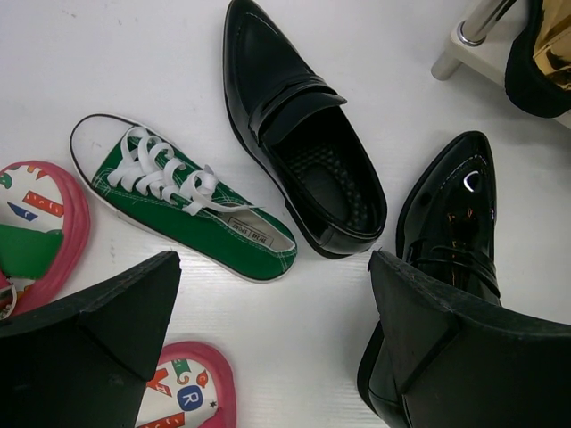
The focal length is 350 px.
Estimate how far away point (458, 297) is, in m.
0.091
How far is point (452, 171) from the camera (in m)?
0.347
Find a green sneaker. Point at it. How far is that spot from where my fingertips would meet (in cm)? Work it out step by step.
Where the fingertips would meet: at (274, 256), depth ≈ 14.9 cm
Green sneaker: at (178, 209), depth ≈ 32.6 cm
Forward = object depth − fingertip depth = 32.6 − 14.9 = 17.7 cm
Right of the fingertips ≈ -9.6 cm
Down from the fingertips ≈ -2.4 cm
Distance = √(forward² + right² + down²) = √(17.7² + (-9.6)² + (-2.4)²) = 20.3 cm
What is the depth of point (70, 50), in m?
0.399
